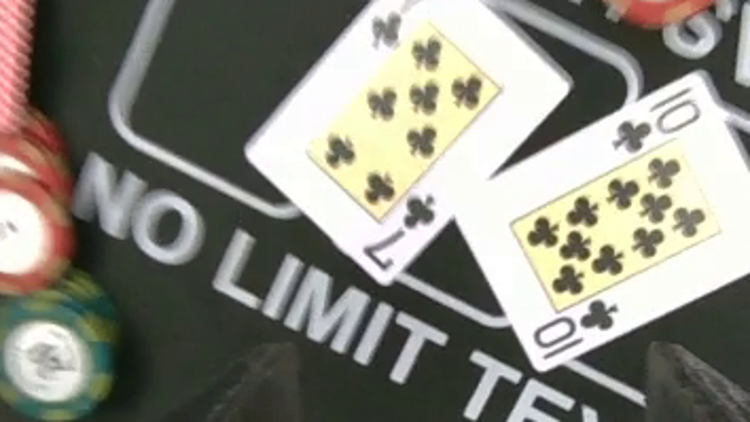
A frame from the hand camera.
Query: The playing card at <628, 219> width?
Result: 3.4 inches.
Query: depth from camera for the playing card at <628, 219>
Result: 11.3 inches.
